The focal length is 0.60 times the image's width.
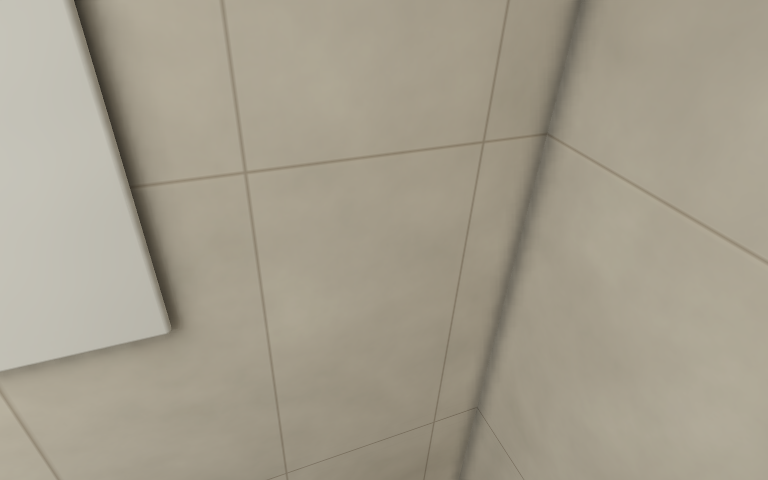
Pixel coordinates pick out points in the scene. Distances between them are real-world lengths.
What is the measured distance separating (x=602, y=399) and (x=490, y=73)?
450 millimetres

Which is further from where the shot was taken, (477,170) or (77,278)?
(477,170)

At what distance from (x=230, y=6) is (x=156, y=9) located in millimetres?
60

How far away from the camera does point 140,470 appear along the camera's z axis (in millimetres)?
696

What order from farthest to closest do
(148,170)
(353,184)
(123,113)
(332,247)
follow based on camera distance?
(332,247) > (353,184) > (148,170) > (123,113)

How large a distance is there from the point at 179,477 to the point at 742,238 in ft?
2.662

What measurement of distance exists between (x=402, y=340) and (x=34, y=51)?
588mm

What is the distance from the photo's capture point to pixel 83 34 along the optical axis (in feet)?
1.224

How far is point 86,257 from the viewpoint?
467 millimetres

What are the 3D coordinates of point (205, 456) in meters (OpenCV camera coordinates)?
(-0.280, 0.339, 0.734)

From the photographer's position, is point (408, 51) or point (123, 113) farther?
point (408, 51)

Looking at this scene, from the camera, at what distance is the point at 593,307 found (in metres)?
0.613

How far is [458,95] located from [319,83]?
0.554 feet

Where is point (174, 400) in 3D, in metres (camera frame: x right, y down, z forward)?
(-0.288, 0.221, 0.645)

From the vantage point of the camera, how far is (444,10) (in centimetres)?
48.8

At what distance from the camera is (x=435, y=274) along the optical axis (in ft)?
2.313

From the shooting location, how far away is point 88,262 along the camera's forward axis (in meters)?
0.471

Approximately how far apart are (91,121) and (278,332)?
1.156 feet

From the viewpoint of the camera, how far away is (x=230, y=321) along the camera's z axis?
1.988 feet

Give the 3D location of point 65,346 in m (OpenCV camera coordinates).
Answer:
(-0.349, 0.117, 0.513)

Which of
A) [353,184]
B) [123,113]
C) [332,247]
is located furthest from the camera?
[332,247]

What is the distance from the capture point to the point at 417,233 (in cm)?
64.5

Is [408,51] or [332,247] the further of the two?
[332,247]
